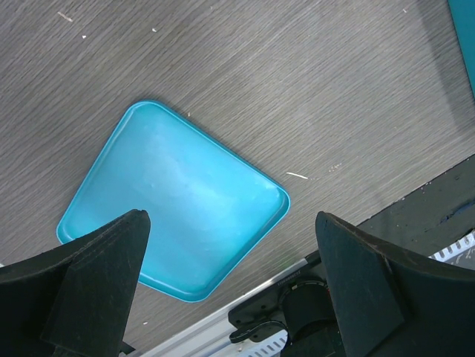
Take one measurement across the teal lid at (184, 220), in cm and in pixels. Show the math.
Actual span ≈ 18.7 cm
Endpoints: (94, 163), (243, 257)
Apparent span = √((243 - 94)² + (257 - 163)²) = 176 px
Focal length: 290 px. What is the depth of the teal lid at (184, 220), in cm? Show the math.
Depth = focal length × actual span / apparent span = 290 × 18.7 / 176 = 30.8 cm
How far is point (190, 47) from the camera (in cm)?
24.0
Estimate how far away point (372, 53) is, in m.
0.256
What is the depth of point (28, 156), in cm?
26.8
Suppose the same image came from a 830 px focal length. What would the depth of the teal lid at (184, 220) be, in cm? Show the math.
Depth = focal length × actual span / apparent span = 830 × 18.7 / 176 = 88.2 cm
